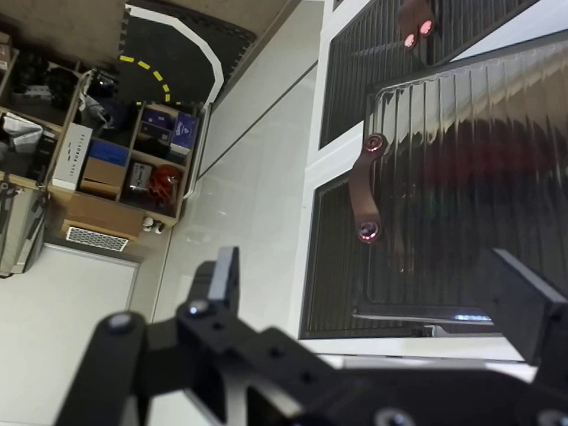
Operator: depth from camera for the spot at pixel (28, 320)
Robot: About 87.6 in from the camera.
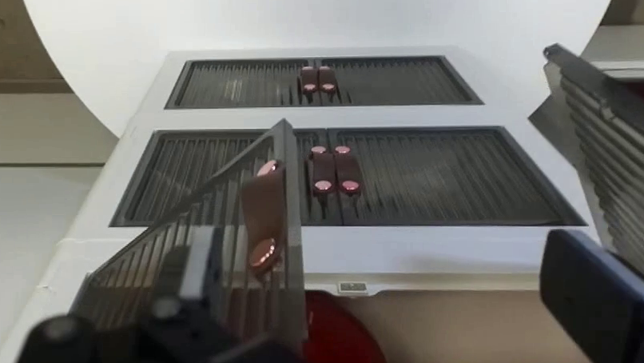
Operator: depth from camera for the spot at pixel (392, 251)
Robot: About 18.2 in from the camera.
